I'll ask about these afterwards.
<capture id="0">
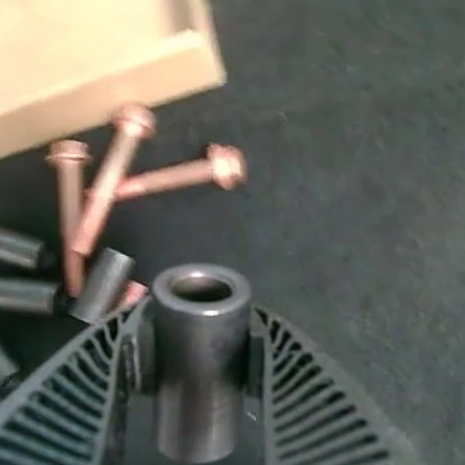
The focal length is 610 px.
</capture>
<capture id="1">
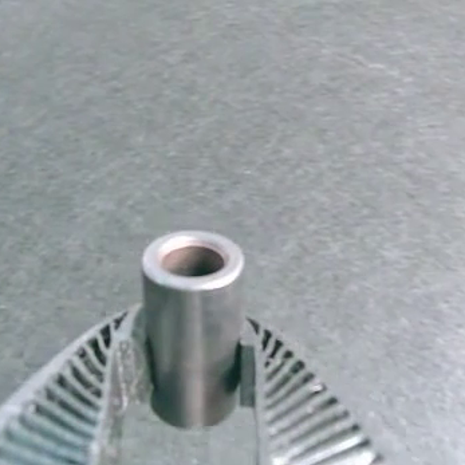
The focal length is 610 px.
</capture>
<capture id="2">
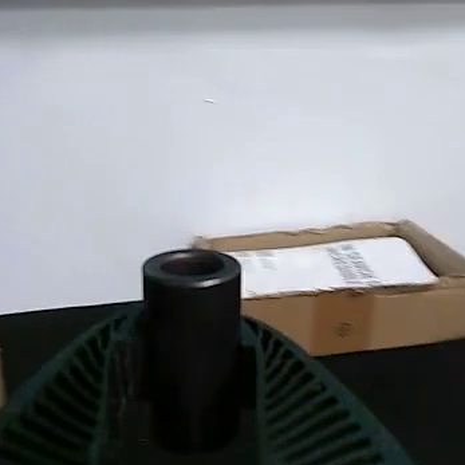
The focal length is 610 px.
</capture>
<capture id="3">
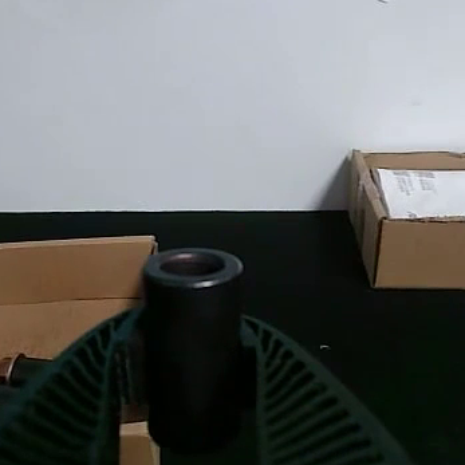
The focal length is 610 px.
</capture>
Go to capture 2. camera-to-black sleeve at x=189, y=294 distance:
5 in
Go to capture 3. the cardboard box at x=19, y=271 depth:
14 in
